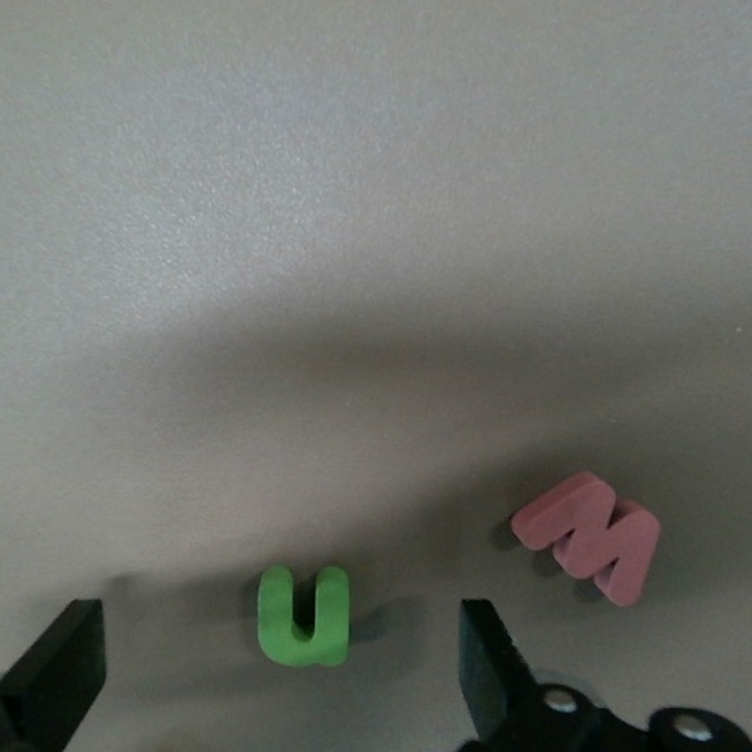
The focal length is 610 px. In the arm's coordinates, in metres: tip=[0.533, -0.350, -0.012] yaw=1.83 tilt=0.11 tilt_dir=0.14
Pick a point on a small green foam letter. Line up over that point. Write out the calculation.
Small green foam letter: at (332, 624)
Going straight down, the gripper lands at: (283, 612)
Gap right in the image ~ 0.014 m
Gap up in the image ~ 0.002 m
Image right, in the arm's axes = (cos(yaw), sin(yaw)) = (cos(1.83), sin(1.83)) = (-0.256, 0.967)
Image up, in the arm's axes = (-sin(yaw), cos(yaw)) = (-0.967, -0.256)
Move = gap right * image right + gap up * image up = 0.014 * (-0.256, 0.967) + 0.002 * (-0.967, -0.256) = (-0.006, 0.013) m
New position = tip + move = (0.533, -0.350) + (-0.006, 0.013) = (0.527, -0.337) m
Length of the move = sqrt((-0.006)**2 + 0.013**2) = 0.014 m
Lined up already (within 0.02 m)? 0.014 < 0.02, so yes
